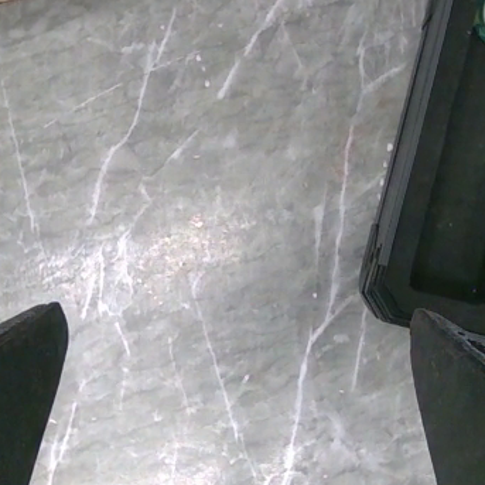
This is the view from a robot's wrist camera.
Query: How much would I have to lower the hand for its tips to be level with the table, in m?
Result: Roughly 0.205 m
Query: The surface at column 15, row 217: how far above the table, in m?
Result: Roughly 0.000 m
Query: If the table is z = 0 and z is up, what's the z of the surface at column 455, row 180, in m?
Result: Roughly 0.032 m
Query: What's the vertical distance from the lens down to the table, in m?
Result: Roughly 0.354 m
